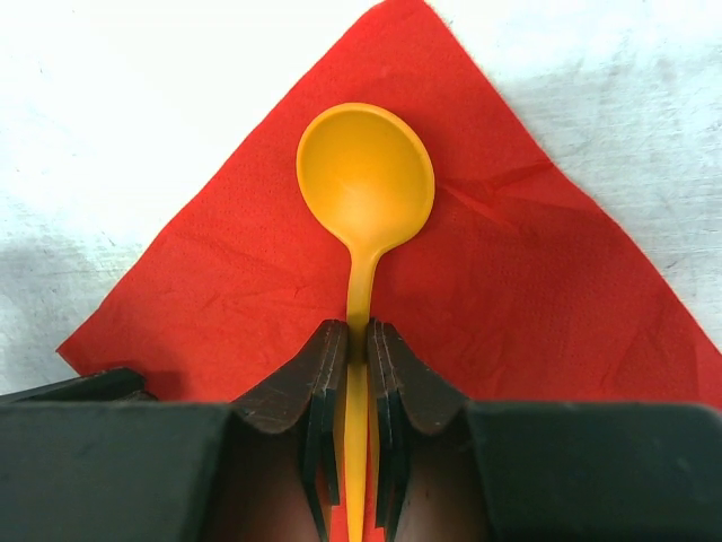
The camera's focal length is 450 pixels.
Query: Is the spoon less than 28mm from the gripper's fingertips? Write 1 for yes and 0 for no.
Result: 0
